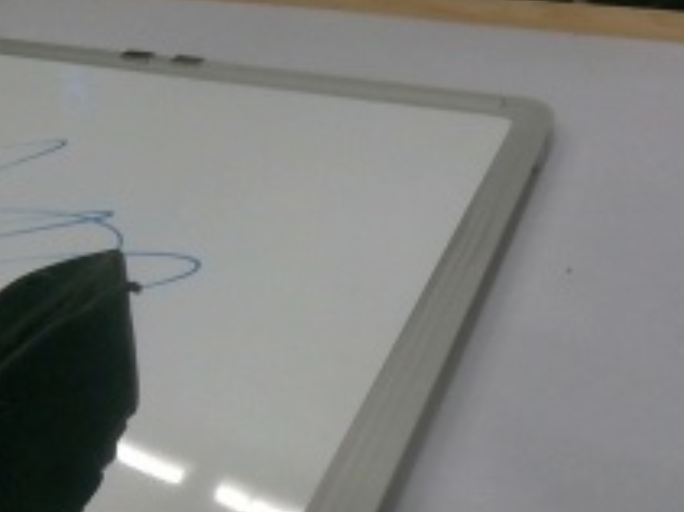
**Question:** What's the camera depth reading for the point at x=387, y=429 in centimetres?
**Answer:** 18.8 centimeters

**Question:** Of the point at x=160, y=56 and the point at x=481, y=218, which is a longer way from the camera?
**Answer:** the point at x=160, y=56

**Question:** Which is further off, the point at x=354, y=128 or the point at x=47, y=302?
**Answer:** the point at x=354, y=128

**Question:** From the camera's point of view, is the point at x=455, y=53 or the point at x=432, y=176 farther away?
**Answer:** the point at x=455, y=53

